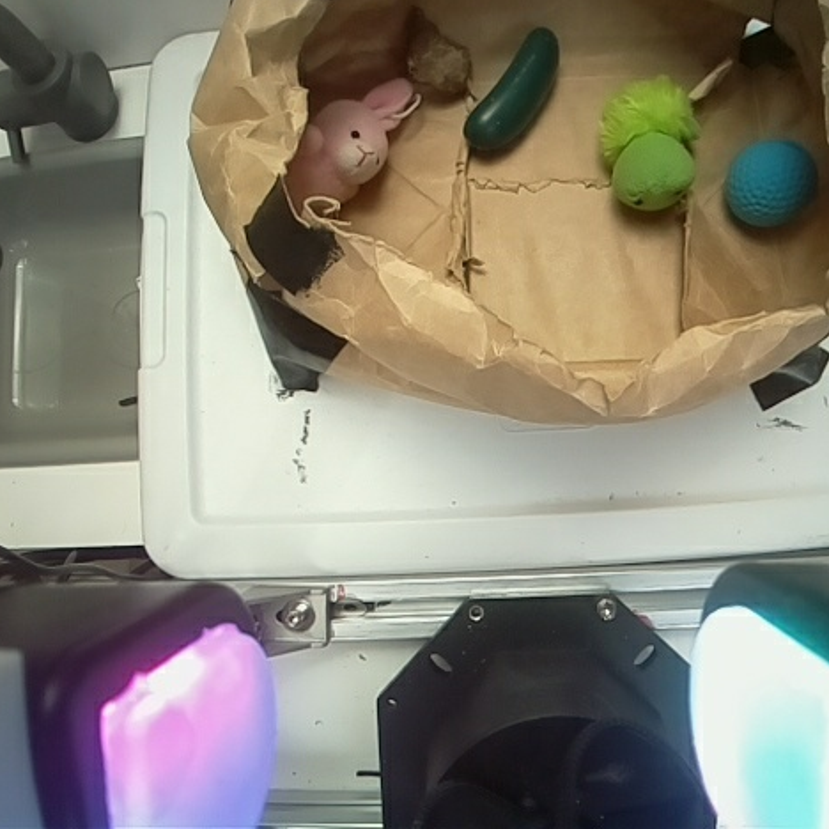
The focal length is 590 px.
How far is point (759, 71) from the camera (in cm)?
28.8
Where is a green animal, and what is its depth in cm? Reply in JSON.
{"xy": [649, 142], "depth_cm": 26.0}
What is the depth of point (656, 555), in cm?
28.9
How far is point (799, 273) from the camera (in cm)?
27.7
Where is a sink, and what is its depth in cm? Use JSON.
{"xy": [22, 317], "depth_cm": 36.9}
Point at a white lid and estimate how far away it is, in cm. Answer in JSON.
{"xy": [544, 493], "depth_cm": 29.5}
